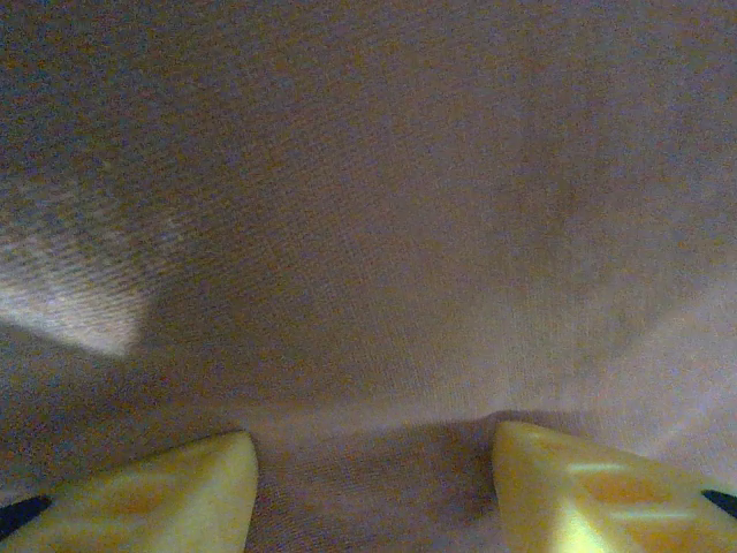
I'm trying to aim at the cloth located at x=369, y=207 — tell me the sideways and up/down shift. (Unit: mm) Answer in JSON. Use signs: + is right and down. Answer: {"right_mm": -1, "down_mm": -52}
